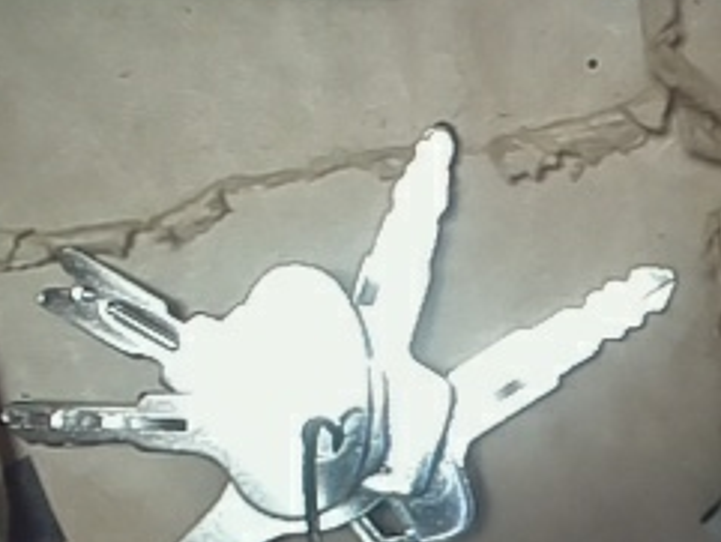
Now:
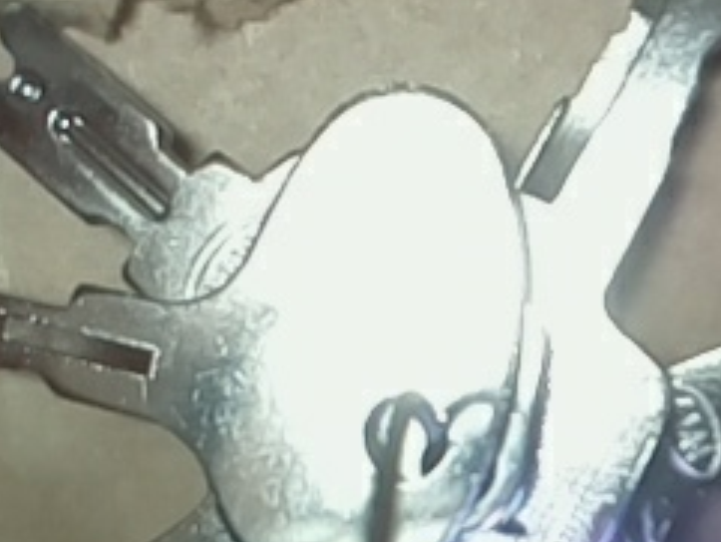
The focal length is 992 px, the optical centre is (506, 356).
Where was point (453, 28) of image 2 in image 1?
[307, 222]
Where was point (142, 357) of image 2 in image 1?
[181, 423]
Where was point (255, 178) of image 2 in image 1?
[220, 319]
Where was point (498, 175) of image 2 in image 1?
[342, 296]
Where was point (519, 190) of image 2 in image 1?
[355, 301]
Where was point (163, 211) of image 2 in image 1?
[175, 345]
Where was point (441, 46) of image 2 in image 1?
[303, 232]
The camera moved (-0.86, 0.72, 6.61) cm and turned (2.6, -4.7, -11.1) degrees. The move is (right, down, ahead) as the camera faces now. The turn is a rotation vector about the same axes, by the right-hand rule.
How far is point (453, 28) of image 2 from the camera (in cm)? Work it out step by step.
Same point in image 1: (307, 222)
Lens distortion: small
Corrected for the turn = (307, 222) rotated by (-2.6, 4.7, 11.1) degrees = (415, 241)
Disparity in y = 241 - 28 = 213 px
Pixels from centre = 241 - 356 = -115 px
Depth = (focal length * move down - pixels from centre * move ahead) / disparity = (992 * 0.72 - (-115) * 6.61) / 213 = (714.24 - (-760.15)) / 213 = 1474.39 / 213 = 6.9 cm
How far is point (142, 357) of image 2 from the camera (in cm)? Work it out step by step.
Same point in image 1: (181, 423)
Lens distortion: small
Corrected for the turn = (181, 423) rotated by (-2.6, 4.7, 11.1) degrees = (257, 411)
Disparity in x = 257 - 142 = 115 px
Pixels from centre = 257 - 506 = -249 px
Depth = (focal length * move right - pixels from centre * move ahead) / disparity = (992 * (-0.86) - (-249) * 6.61) / 115 = (-853.12 - (-1645.89)) / 115 = 792.77 / 115 = 6.9 cm
